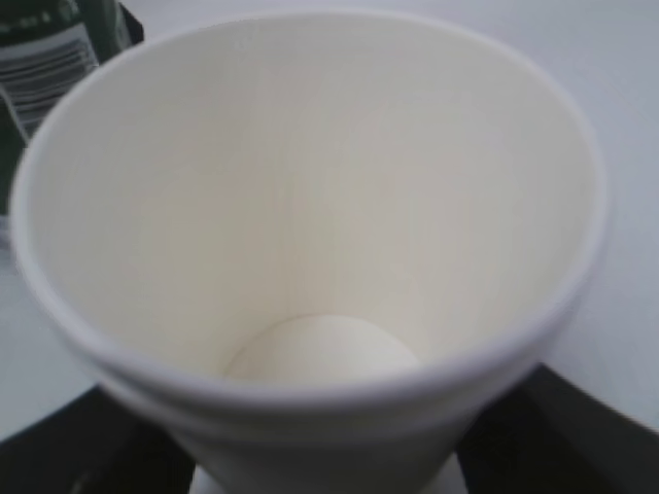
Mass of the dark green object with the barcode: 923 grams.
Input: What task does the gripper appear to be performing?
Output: Grasping a cup
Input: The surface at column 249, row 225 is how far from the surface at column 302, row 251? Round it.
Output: 2 centimeters
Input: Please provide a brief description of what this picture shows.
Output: A plain white cup is seen from above between dark gripper jaws, with a dark green object bearing a barcode label behind it on a pale surface.
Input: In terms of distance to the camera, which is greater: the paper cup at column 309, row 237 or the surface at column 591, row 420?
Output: The paper cup at column 309, row 237
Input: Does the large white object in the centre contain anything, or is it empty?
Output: It appears to be empty.
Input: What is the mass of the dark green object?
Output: The dark green object has a mass of 923 grams.
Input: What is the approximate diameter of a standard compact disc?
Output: About 12 centimetres
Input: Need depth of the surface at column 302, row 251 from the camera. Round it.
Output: 14 centimeters
